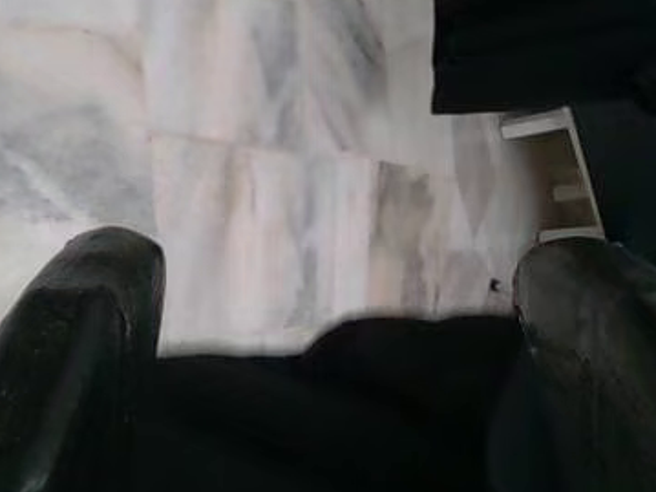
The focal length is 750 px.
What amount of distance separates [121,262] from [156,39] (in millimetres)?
922

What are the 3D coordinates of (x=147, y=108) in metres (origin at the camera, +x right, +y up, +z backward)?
(-0.230, 0.174, -0.922)

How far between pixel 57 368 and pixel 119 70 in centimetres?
88.6

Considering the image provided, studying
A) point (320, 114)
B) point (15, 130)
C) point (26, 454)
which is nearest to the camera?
point (26, 454)

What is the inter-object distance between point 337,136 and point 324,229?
0.575ft

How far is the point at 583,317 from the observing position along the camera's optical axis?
3.30 inches

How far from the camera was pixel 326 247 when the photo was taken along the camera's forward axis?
4.060 ft

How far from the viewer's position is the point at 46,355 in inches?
2.56

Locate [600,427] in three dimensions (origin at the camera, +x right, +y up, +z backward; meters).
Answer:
(0.028, -0.019, -0.079)

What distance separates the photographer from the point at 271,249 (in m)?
1.113

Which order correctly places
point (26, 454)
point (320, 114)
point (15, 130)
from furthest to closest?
point (320, 114)
point (15, 130)
point (26, 454)

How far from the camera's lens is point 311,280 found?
1194mm

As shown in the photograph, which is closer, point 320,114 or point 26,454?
point 26,454

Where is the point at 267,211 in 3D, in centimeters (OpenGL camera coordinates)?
(-9.2, 5.2, -111.2)

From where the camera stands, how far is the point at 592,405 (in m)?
0.080

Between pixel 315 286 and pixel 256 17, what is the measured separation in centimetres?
43.5

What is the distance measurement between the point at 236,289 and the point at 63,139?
0.336m

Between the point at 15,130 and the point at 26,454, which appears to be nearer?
the point at 26,454

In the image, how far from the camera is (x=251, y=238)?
1.077 metres

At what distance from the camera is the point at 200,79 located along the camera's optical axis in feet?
3.305

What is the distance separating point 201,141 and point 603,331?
0.957 m

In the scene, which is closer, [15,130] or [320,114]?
[15,130]

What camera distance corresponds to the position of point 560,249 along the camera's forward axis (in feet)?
0.312
